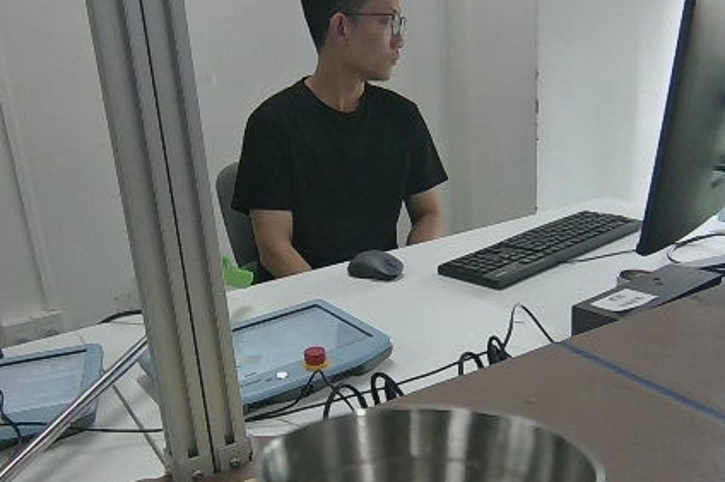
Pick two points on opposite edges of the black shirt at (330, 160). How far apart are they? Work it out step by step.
True span: about 41.2 cm
Endpoints: (259, 106), (399, 213)
Span in pixels = sqrt((399 - 259)^2 + (213 - 106)^2) = 176 px
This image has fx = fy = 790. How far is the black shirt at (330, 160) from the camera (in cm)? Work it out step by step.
Distance from the camera = focal length * true span / span in pixels = 790 * 41.2 / 176 = 184.9 cm
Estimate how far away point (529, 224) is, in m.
1.63
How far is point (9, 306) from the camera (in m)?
2.41
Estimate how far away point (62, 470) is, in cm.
89.0
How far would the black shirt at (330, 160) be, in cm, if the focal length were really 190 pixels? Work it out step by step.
Distance from the camera = focal length * true span / span in pixels = 190 * 41.2 / 176 = 44.5 cm
